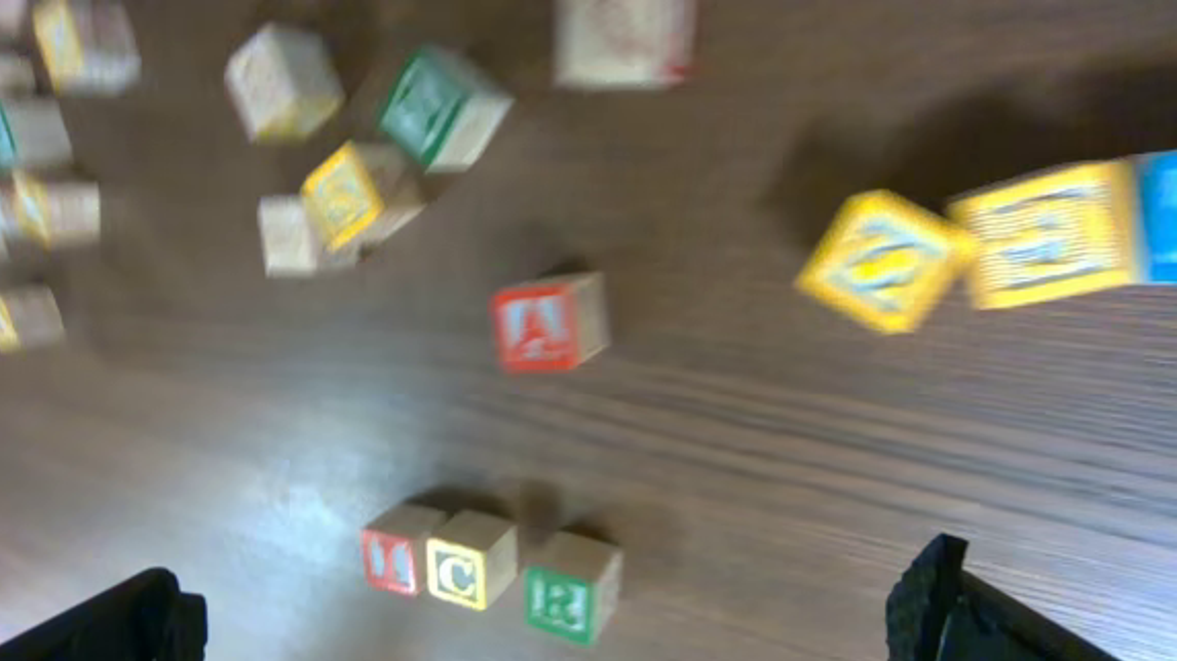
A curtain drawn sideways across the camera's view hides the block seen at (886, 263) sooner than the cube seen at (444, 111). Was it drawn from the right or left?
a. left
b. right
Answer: b
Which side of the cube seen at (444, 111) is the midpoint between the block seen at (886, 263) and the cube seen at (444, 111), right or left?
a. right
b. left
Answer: a
